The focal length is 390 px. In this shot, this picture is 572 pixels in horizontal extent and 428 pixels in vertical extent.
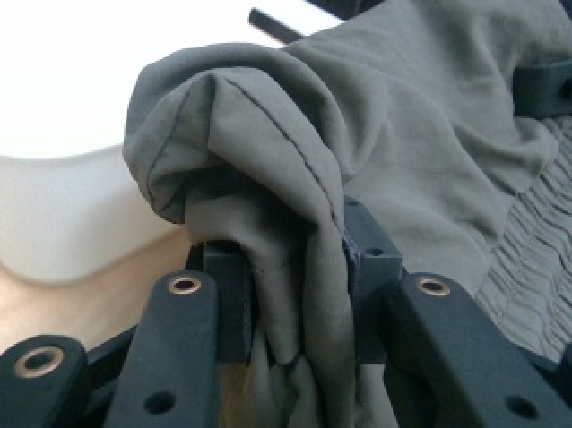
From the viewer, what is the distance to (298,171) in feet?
0.255

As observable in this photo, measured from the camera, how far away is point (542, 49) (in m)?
0.194

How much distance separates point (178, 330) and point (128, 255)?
0.544 ft

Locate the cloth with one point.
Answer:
(372, 151)

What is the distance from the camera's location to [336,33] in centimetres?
17.4

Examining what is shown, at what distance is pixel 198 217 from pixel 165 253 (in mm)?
154

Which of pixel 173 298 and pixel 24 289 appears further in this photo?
pixel 24 289

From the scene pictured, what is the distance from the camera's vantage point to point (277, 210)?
0.086 meters

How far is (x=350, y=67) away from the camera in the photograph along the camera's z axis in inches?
5.12

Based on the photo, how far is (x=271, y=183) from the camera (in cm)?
7.7

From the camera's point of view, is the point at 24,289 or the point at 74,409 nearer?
the point at 74,409

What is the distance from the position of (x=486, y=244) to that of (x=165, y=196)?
12.6 centimetres

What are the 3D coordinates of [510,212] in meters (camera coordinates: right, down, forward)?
(0.095, -0.001, 0.176)

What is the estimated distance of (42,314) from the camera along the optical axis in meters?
0.181

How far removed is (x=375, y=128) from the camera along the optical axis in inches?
4.94

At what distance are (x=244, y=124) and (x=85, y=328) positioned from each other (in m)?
0.159

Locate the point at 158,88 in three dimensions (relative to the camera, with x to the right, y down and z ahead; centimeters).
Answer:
(-3.1, -3.0, 9.1)

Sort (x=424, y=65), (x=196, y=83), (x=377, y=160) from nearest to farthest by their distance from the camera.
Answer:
(x=196, y=83), (x=377, y=160), (x=424, y=65)
